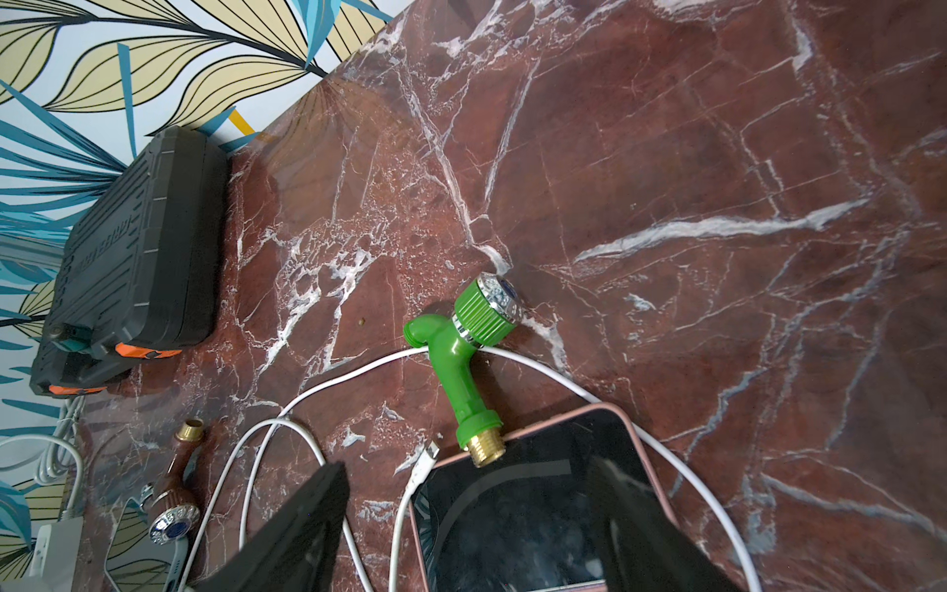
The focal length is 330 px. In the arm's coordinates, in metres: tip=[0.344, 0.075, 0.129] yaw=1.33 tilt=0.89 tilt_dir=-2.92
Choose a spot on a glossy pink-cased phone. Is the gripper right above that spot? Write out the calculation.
Glossy pink-cased phone: at (534, 428)
Going straight down, the gripper lands at: (559, 446)
Gap right in the image ≈ -0.013 m
Gap up in the image ≈ 0.008 m
Image right, in the arm's axes = (cos(yaw), sin(yaw)) = (cos(1.33), sin(1.33)) = (0.238, 0.971)
Image up, in the arm's axes = (-sin(yaw), cos(yaw)) = (-0.971, 0.238)
Move = gap right * image right + gap up * image up = -0.013 * (0.238, 0.971) + 0.008 * (-0.971, 0.238) = (-0.011, -0.011) m
Goal = tip + move = (0.344, 0.075) + (-0.011, -0.011) = (0.333, 0.064) m
Length of the move = sqrt((-0.011)^2 + (-0.011)^2) = 0.016 m
Lined up (within 0.02 m)? 0.016 < 0.02, so yes
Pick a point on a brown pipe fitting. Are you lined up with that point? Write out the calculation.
Brown pipe fitting: at (172, 508)
Going straight down, the gripper lands at: (559, 446)
Gap right in the image ≈ -0.381 m
Gap up in the image ≈ -0.076 m
Image right, in the arm's axes = (cos(yaw), sin(yaw)) = (cos(1.33), sin(1.33)) = (0.238, 0.971)
Image up, in the arm's axes = (-sin(yaw), cos(yaw)) = (-0.971, 0.238)
Move = gap right * image right + gap up * image up = -0.381 * (0.238, 0.971) + (-0.076) * (-0.971, 0.238) = (-0.017, -0.388) m
Goal = tip + move = (0.344, 0.075) + (-0.017, -0.388) = (0.327, -0.313) m
Length of the move = sqrt((-0.017)^2 + (-0.388)^2) = 0.388 m
Lined up (within 0.02 m)? 0.388 >= 0.02, so no
